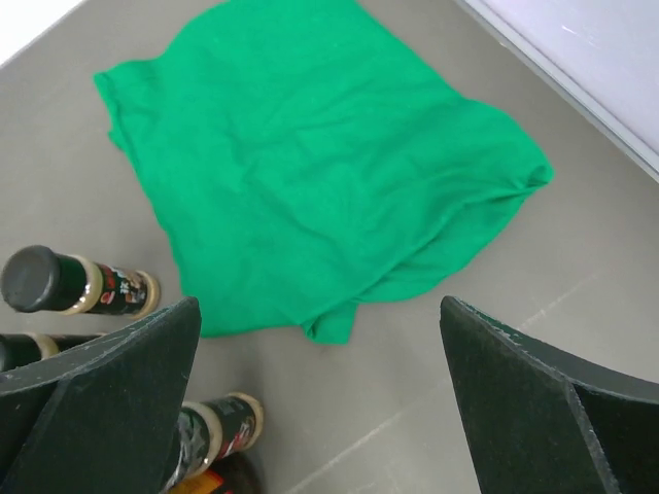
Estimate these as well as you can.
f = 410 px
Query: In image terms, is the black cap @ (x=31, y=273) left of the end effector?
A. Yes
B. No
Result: A. Yes
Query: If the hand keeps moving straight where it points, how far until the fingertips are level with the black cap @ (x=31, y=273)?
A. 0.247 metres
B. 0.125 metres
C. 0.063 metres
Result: C. 0.063 metres
